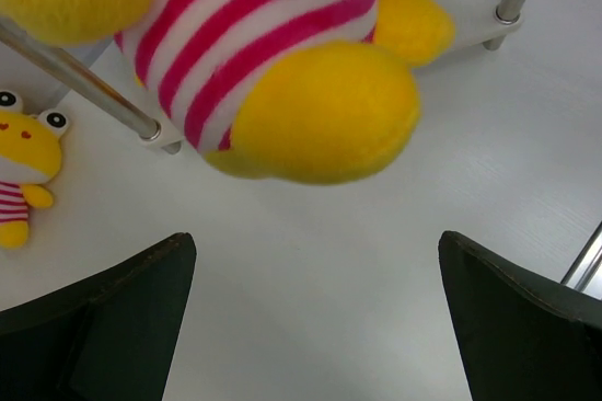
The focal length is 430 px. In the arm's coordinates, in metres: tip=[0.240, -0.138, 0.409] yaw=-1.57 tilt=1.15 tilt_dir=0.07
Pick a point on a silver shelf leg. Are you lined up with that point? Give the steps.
Silver shelf leg: pixel (55, 61)
Spot straight below the gripper: (366, 292)
Offset right in the image ~ -0.249 m
Offset up in the image ~ 0.182 m
Image right, in the arm's axes = (cos(yaw), sin(yaw)) = (cos(-1.57), sin(-1.57)) = (0.001, -1.000)
Image up, in the arm's axes = (-sin(yaw), cos(yaw)) = (1.000, 0.001)
Move = offset right * image right + offset up * image up = -0.249 * (0.001, -1.000) + 0.182 * (1.000, 0.001) = (0.182, 0.249) m
Goal = tip + move = (0.240, -0.138) + (0.182, 0.249) = (0.422, 0.111) m
Distance to move = sqrt(0.182**2 + 0.249**2) = 0.308 m
Lined up (within 0.02 m)? 0.308 >= 0.02, so no
